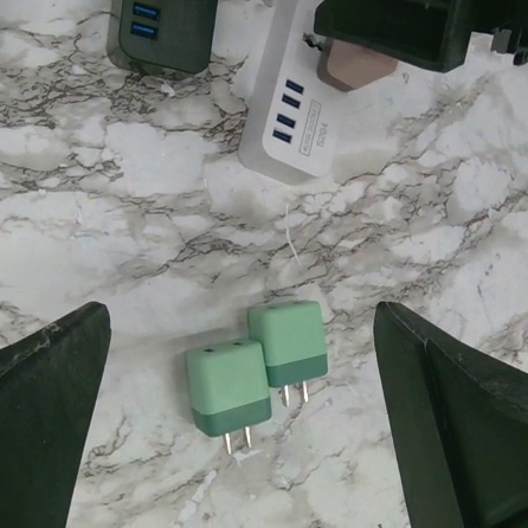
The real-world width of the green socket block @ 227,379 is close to 4.4 cm.
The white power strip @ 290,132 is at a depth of 29.8 cm.
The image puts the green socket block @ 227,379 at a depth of 28.1 cm.
